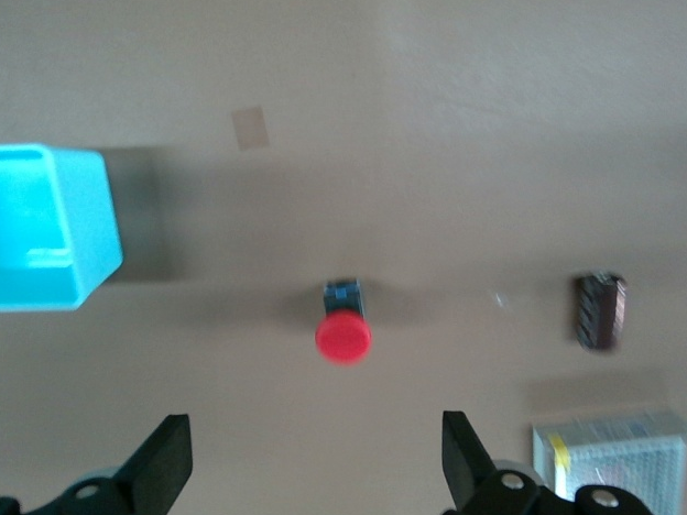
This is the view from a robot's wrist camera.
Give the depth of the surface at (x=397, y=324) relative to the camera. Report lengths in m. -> Its depth is about 0.366 metres.
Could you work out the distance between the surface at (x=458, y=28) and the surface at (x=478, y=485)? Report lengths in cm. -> Roughly 29.6 centimetres in a straight line.
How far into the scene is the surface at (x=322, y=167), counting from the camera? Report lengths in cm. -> The surface at (x=322, y=167) sits about 32.9 centimetres away.
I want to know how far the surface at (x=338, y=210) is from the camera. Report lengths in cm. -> Looks like 33.8 centimetres.
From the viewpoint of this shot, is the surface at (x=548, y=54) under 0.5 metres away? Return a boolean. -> True
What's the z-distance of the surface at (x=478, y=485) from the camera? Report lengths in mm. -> Close to 109 millimetres.
